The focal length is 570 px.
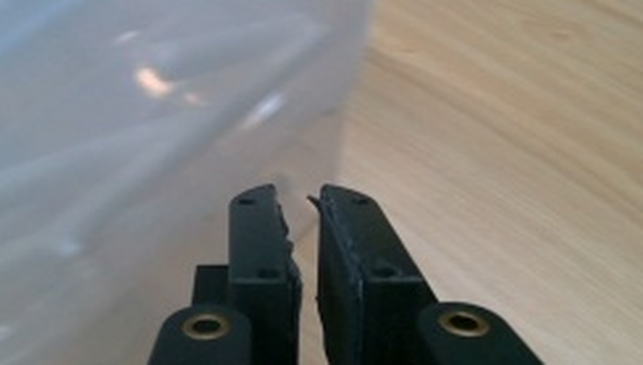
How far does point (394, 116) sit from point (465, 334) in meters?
0.250

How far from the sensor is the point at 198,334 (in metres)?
0.068

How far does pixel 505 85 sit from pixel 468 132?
0.040 m

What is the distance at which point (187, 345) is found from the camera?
0.213 ft

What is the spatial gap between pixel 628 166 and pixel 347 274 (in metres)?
0.261

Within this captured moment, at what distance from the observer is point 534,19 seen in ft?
1.162

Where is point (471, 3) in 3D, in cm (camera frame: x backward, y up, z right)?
(-36.2, 10.8, 8.9)

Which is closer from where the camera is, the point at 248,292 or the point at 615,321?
the point at 248,292

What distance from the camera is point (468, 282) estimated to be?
10.40 inches

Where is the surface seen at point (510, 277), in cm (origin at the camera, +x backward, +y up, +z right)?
(-26.6, -4.3, 8.3)

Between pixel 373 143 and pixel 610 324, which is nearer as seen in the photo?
pixel 610 324

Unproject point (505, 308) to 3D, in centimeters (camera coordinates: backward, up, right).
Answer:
(-25.8, -5.5, 7.9)

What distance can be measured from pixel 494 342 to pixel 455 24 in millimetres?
310

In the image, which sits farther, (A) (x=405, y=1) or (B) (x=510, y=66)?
(A) (x=405, y=1)

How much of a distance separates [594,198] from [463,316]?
9.56 inches

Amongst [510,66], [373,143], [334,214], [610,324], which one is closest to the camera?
[334,214]

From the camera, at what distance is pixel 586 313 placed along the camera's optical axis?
25.8 centimetres

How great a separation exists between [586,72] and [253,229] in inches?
11.53

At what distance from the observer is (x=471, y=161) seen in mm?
300

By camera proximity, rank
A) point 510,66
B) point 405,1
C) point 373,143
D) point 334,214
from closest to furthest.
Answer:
point 334,214, point 373,143, point 510,66, point 405,1

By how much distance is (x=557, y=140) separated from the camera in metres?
0.307

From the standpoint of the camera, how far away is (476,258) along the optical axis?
10.65 inches

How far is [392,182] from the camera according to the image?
291 millimetres
